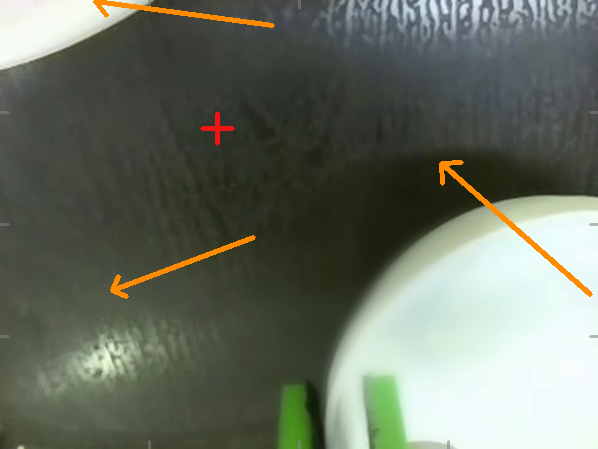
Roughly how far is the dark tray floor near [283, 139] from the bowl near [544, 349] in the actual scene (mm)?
93 mm
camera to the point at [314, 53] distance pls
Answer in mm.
161 mm
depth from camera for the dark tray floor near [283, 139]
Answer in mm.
171 mm
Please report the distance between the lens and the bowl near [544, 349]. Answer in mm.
157 mm
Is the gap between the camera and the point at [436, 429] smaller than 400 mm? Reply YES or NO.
YES
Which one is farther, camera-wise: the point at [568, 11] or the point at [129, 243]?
The point at [129, 243]
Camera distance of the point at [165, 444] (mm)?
219 mm
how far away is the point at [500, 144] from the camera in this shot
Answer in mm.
169 mm
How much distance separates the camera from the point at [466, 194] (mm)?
175 mm
